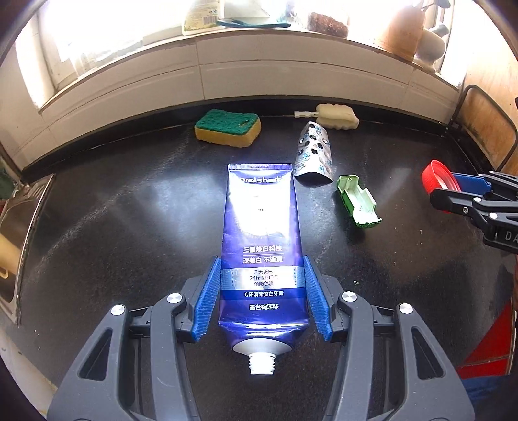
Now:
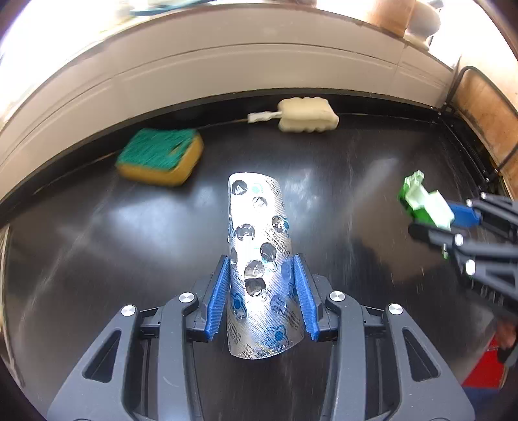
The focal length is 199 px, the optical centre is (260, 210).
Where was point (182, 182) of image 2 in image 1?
[247, 145]
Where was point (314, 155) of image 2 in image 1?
[340, 144]
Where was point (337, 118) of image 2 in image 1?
[358, 120]
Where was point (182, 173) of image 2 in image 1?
[248, 139]
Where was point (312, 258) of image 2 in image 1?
[338, 202]
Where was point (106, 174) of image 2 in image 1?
[176, 138]
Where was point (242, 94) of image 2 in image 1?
[291, 96]
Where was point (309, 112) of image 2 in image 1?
[338, 114]
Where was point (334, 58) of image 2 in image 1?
[357, 77]
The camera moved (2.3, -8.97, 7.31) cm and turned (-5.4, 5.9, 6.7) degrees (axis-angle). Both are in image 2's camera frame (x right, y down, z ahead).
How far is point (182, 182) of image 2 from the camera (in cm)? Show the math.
Match in image 1: (247, 145)
Lens distortion: small
Corrected for the turn = (247, 145) rotated by (5.4, -5.9, -6.7) degrees = (216, 126)
Disparity in y = 126 - 182 = -56 px
Pixels from centre = 126 - 210 = -84 px
Depth = (focal length * move down - pixels from centre * move ahead) / disparity = (199 * (-8.97) - (-84) * 7.31) / (-56) = (-1785.03 - (-614.04)) / (-56) = -1170.99 / (-56) = 20.9 cm
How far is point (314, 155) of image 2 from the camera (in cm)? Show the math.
Match in image 1: (340, 144)
Lens distortion: too large to triangulate
Depth by eye: about 24.3 cm
